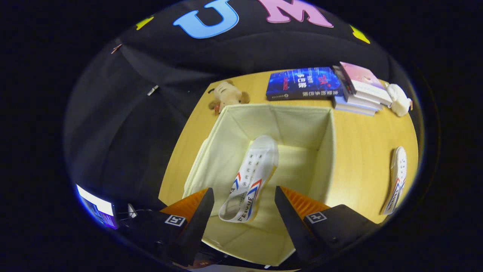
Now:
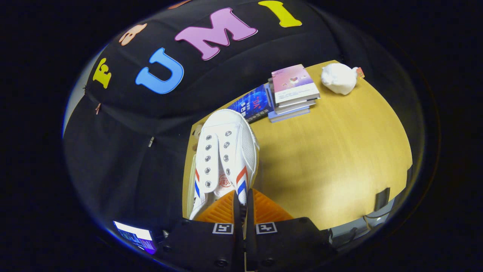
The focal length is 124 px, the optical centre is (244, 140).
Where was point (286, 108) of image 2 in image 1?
[359, 101]
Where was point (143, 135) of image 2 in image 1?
[147, 82]
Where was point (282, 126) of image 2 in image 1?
[346, 118]
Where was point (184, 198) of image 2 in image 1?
[168, 172]
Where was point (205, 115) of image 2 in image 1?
[233, 77]
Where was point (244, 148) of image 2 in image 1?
moved
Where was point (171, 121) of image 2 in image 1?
[188, 74]
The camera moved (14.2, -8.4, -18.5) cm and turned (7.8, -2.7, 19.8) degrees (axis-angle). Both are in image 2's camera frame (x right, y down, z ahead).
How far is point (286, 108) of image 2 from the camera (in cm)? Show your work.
In image 1: (359, 101)
Lens distortion: too large to triangulate
Depth by eye ≈ 42.5 cm
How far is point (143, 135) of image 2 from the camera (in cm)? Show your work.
In image 1: (147, 82)
Lens distortion: too large to triangulate
Depth by eye ≈ 92.0 cm
